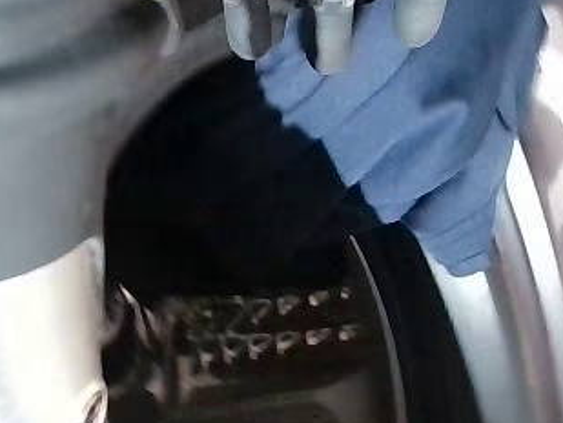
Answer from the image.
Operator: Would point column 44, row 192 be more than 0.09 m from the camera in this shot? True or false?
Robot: False.
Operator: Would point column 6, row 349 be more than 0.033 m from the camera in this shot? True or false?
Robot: True.
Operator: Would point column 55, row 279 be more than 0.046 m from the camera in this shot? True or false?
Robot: True.
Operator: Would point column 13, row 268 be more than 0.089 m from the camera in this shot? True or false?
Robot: False.
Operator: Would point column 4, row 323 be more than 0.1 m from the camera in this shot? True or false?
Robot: False.
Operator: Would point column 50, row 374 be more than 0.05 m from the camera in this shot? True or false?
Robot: True.
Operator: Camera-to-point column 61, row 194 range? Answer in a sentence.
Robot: The scene depth at point column 61, row 194 is 0.069 m.
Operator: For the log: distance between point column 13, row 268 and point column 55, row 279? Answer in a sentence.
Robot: The direct distance between point column 13, row 268 and point column 55, row 279 works out to 0.006 m.
